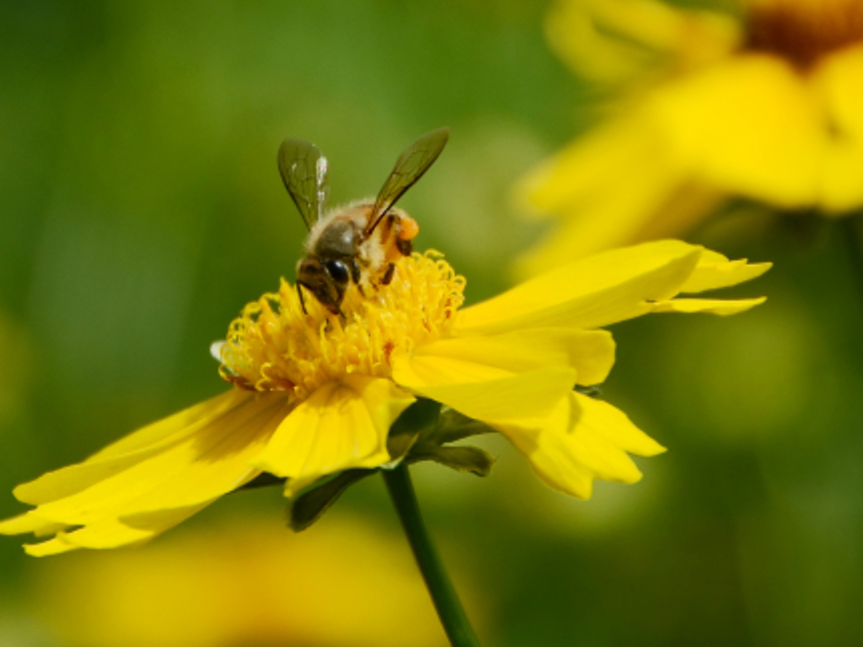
[request] Estimate the actual length of the yellow flower at pixel <375, 377>. Write numbers in words.
[reply] Forty-eight millimetres.
[request] Distance of the flower center disc at pixel <343, 337> relative to the yellow petal at pixel <597, 289>? Write numbers in words.
[reply] Nineteen millimetres.
[request] The yellow flower at pixel <375, 377> — depth? Write numbers in words.
[reply] One hundred thirty-three millimetres.
[request] Need the flower center disc at pixel <343, 337>'s length. Write numbers in words.
[reply] Sixteen millimetres.
